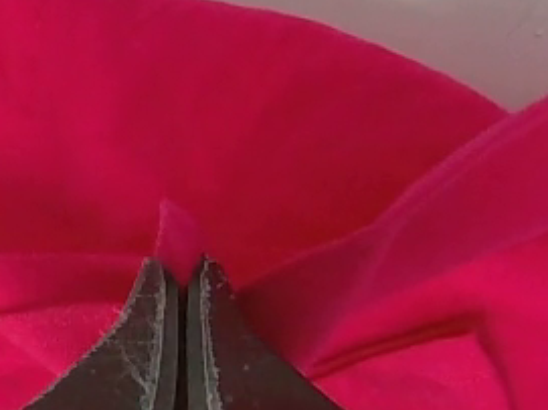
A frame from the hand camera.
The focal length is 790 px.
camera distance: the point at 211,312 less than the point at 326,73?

yes

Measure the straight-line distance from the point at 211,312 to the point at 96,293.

around 11.1 centimeters

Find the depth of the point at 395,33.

around 20.0 centimeters

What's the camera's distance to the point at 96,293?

around 21.7 centimeters

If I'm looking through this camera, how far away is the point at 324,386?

around 23.4 centimeters

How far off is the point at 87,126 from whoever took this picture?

around 20.7 centimeters

